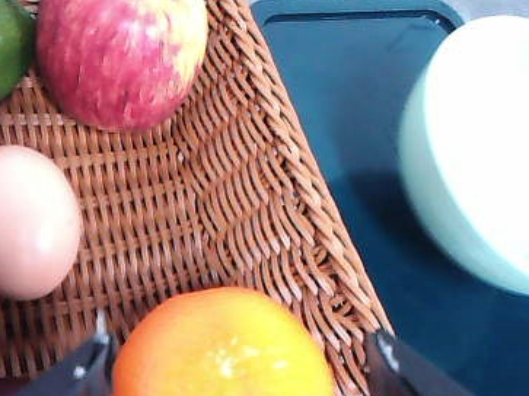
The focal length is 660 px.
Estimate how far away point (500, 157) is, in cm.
36.9
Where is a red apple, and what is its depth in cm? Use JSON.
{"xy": [121, 25], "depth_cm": 25.4}
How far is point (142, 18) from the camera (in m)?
0.257
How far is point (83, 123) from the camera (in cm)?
29.2
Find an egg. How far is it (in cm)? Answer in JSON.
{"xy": [15, 211], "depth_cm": 23.5}
